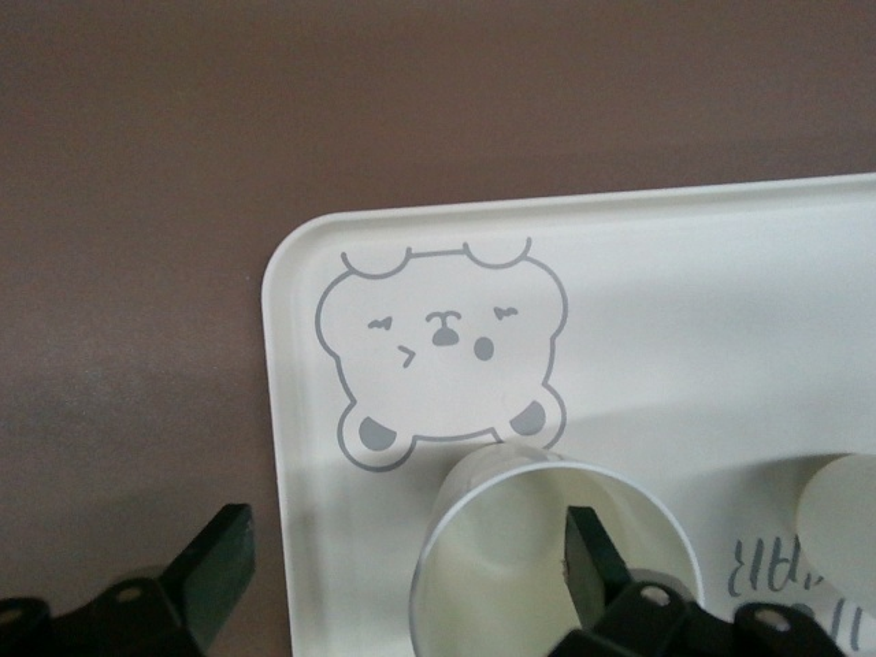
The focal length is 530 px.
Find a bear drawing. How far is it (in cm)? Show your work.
Location: (438, 349)
Edges: (334, 362), (555, 348)
Span in the image = √((555 - 334)² + (362 - 348)²) = 221 px
Actual span ≈ 9.1 cm
Depth = focal length × actual span / span in the image = 530 × 9.1 / 221 = 21.8 cm
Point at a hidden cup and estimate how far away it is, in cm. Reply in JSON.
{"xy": [548, 561], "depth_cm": 21.7}
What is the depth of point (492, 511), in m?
0.217
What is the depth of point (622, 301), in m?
0.222
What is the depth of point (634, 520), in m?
0.189
